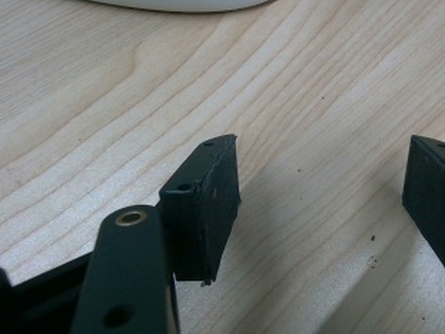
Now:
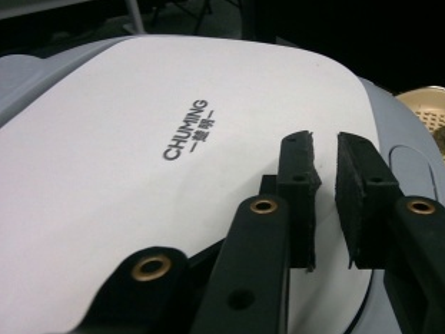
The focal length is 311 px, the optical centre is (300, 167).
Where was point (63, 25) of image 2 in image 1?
out of view
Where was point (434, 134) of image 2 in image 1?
out of view
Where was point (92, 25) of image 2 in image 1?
out of view
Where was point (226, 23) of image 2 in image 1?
out of view
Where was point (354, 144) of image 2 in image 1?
on the gripper
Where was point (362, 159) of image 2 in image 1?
on the gripper
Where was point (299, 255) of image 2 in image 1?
on the gripper
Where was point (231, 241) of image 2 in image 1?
on the gripper
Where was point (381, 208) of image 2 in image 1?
on the gripper
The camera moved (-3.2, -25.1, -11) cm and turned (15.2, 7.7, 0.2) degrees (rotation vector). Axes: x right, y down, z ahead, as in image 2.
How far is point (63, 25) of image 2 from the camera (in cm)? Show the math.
In image 1: out of view, so can't triangulate
Depth by eye ≈ 177.0 cm
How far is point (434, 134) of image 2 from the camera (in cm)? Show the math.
In image 1: out of view, so can't triangulate
Depth by eye ≈ 38.3 cm
